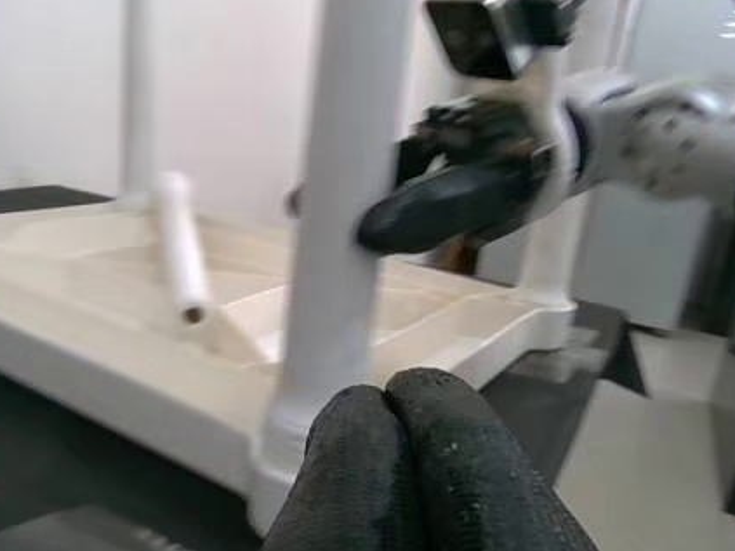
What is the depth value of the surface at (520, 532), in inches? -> 2.4 inches
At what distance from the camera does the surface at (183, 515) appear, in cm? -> 29.1 centimetres
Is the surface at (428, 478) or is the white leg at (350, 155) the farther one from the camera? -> the white leg at (350, 155)
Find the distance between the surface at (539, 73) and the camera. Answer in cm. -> 32.5 centimetres
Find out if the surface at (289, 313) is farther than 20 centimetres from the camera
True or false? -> true
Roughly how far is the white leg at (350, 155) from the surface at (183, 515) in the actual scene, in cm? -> 16.5 centimetres
